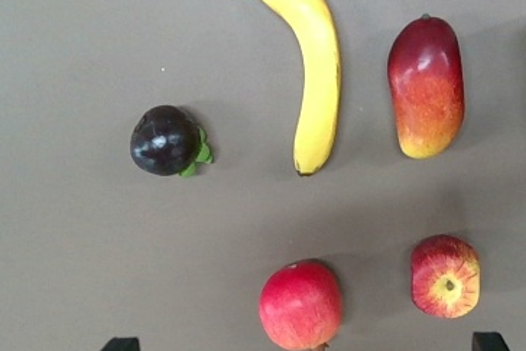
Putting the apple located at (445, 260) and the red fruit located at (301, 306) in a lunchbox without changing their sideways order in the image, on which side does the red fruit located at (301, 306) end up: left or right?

left

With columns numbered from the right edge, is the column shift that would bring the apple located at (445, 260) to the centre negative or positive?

positive

